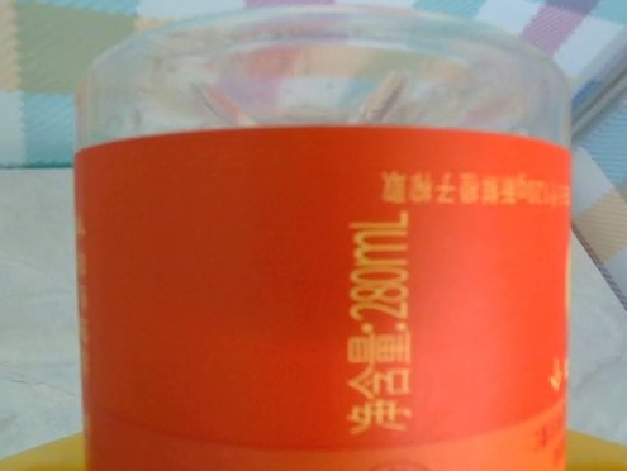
How far back from the lens is the point at (607, 105), in cm?
76.0

Determine whether the point at (29, 384) is located at a distance greater than 80 centimeters from the camera. Write 1 for yes and 0 for no.
0

does the point at (604, 184) sit closer to the lens than the point at (317, 103) does
Write 1 for yes and 0 for no.
0

Camera-wise, the point at (38, 409) or the point at (518, 137), which is closer?
point at (518, 137)

the depth at the point at (169, 431), in cm?
4.9

Say how far the point at (604, 184) is from the point at (38, 409). Answer in cm.
82.4

Any idea how far the point at (317, 103) is from the point at (169, 431), in cm?
3.6

